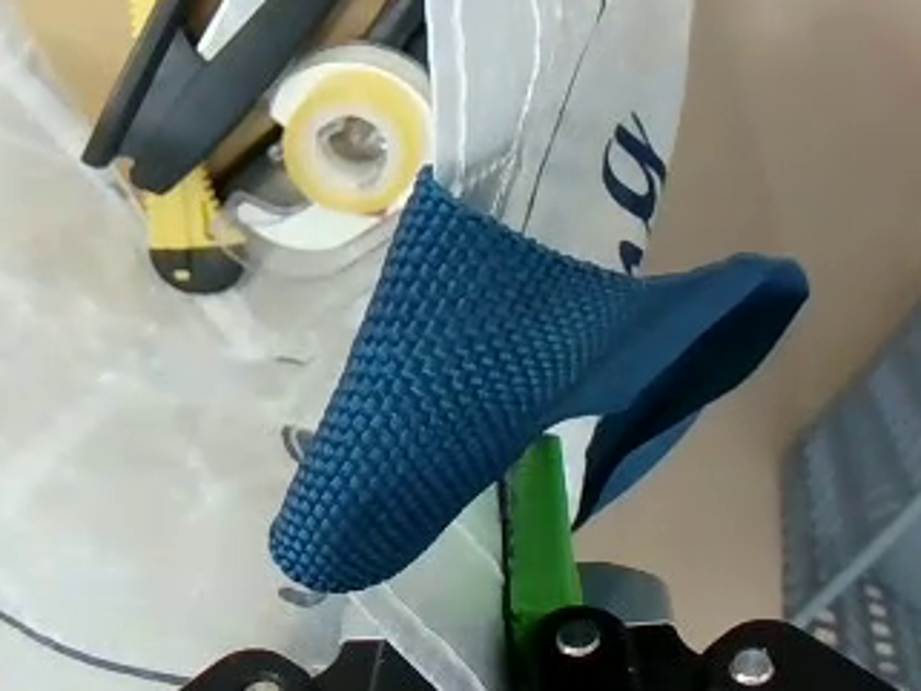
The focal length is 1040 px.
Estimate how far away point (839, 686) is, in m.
0.09
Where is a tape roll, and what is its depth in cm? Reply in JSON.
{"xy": [351, 107], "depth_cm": 33.2}
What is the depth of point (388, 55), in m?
0.33
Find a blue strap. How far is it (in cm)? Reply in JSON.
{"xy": [388, 460], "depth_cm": 9.6}
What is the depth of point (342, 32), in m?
0.34
